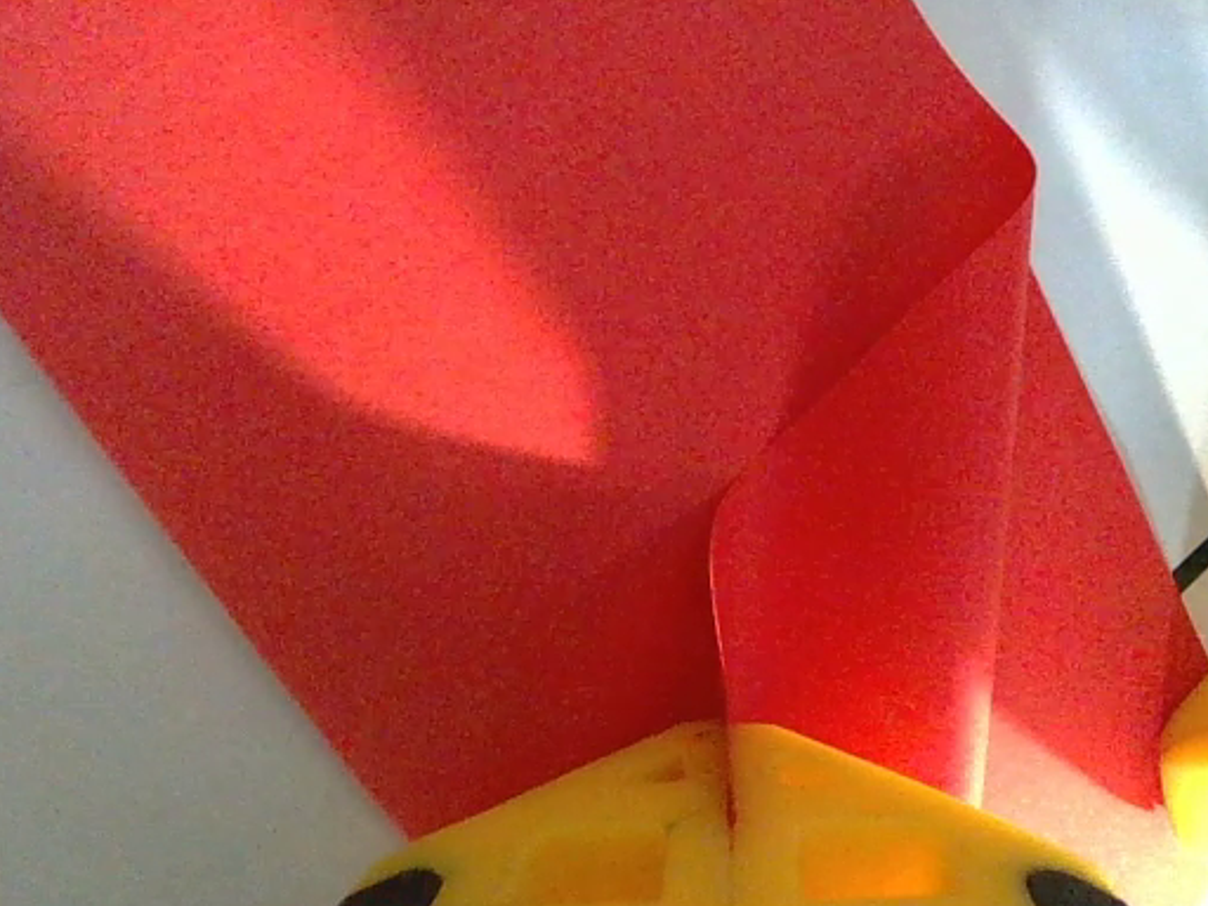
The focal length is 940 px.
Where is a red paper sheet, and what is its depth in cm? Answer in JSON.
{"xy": [435, 213], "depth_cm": 8.4}
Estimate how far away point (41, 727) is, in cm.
6.9
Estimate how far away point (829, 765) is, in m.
0.081
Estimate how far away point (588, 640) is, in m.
0.090
